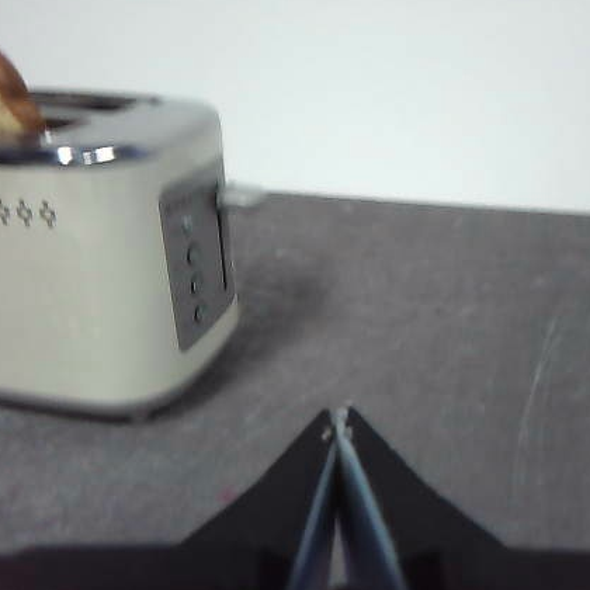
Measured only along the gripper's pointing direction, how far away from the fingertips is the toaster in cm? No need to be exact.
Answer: 22
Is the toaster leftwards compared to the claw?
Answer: yes
